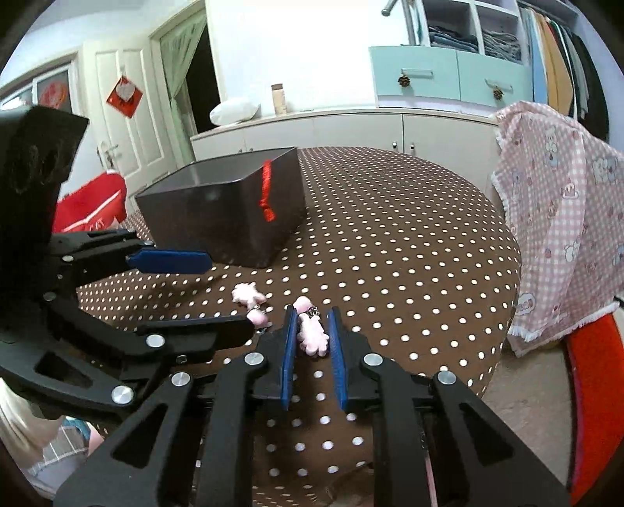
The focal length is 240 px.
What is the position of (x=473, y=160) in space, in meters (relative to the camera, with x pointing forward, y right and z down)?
(0.742, 0.641, -0.373)

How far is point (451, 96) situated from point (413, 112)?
0.712ft

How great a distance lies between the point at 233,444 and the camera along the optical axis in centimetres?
4.3

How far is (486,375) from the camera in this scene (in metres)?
0.08

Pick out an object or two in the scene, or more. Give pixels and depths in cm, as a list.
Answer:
- dotted tabletop (390, 254): 16.7 cm

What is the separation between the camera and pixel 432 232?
0.589 ft

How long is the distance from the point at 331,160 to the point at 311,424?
1.275ft

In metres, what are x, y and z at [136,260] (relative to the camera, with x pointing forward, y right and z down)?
(0.125, -0.112, 0.004)

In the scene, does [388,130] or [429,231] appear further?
[388,130]

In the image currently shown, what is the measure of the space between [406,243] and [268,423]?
0.15m

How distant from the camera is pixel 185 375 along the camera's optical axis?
0.215 feet

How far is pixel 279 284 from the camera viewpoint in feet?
0.52

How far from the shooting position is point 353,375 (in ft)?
0.24

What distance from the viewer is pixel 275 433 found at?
81 mm

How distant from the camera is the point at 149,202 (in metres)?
0.17

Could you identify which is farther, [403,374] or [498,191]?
[498,191]

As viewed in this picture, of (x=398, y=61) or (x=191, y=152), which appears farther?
(x=191, y=152)

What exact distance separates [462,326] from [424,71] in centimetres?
103.5
